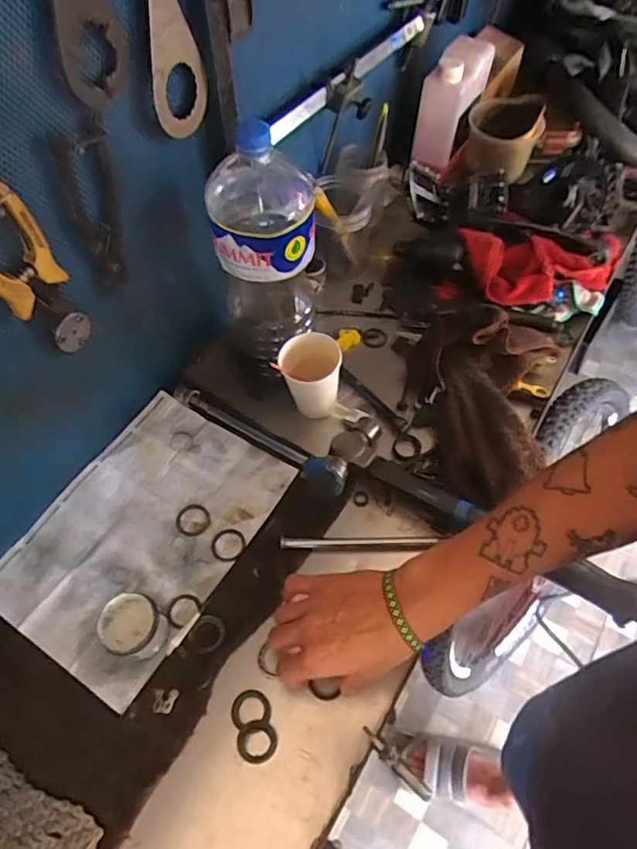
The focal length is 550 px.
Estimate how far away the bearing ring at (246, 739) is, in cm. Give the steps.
Opposite edges: (257, 720), (257, 764)
True size ≈ 3.9 cm
Apparent size = 764 - 720 = 44 px
Depth = focal length * true size / apparent size = 550 * 3.9 / 44 = 48.8 cm
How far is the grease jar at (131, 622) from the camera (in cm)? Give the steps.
Opposite edges: (95, 627), (168, 626)
True size ≈ 6.9 cm
Apparent size = sqrt((168 - 95)^2 + (627 - 626)^2) = 73 px
Depth = focal length * true size / apparent size = 550 * 6.9 / 73 = 52.0 cm
